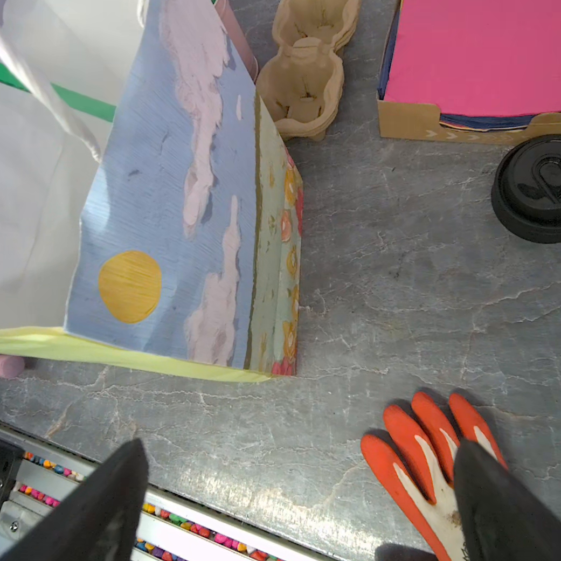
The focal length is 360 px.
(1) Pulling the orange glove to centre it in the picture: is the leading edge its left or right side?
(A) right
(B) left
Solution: (B) left
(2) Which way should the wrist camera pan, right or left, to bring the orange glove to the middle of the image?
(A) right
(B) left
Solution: (A) right
